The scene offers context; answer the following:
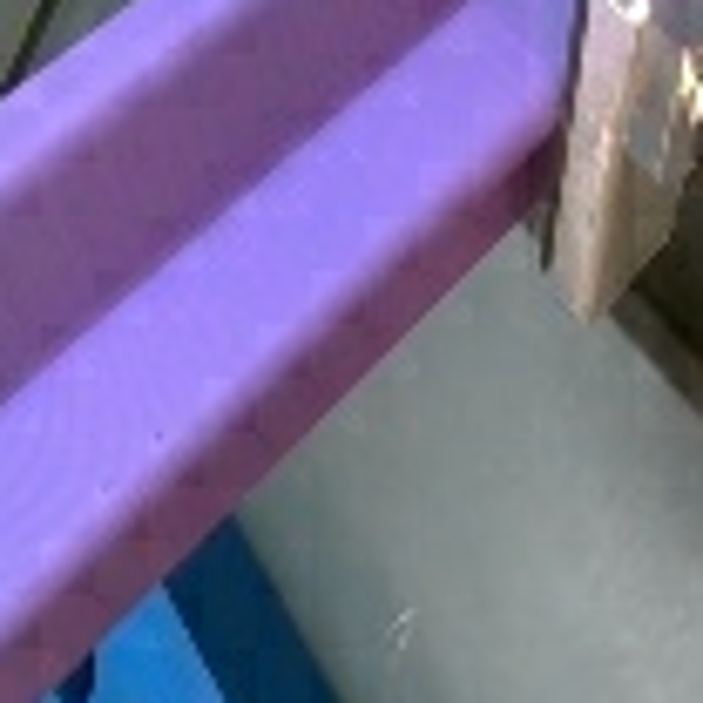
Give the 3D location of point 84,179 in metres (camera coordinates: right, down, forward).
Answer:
(-0.027, -0.013, 0.109)

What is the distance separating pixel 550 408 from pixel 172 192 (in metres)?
0.198

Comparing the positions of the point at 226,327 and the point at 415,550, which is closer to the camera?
the point at 226,327

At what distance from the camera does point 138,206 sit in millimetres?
114

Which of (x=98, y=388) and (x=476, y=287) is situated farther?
(x=476, y=287)

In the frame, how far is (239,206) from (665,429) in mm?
188

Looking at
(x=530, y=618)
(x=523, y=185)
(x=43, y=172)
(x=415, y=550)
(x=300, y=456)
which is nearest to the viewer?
(x=43, y=172)

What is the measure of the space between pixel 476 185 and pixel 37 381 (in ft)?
0.169

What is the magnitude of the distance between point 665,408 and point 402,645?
0.095 meters

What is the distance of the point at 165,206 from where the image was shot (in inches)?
4.57

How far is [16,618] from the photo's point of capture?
9.9 cm

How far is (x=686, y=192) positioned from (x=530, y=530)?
0.270 ft

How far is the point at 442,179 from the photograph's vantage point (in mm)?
121

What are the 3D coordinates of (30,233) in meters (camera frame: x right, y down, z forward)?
(-0.032, -0.009, 0.107)

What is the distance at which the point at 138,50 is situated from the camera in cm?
11.2

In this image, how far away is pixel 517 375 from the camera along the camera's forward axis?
30.3cm

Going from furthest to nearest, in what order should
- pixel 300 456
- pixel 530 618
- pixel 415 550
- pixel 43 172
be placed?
pixel 300 456 > pixel 415 550 > pixel 530 618 > pixel 43 172

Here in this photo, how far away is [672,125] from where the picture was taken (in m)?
0.110

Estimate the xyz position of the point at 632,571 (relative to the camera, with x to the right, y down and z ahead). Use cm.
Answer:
(7.5, 4.4, 28.2)

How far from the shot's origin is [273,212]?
0.121 m

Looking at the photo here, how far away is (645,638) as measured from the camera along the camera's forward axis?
279 mm

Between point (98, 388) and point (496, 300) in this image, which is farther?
point (496, 300)
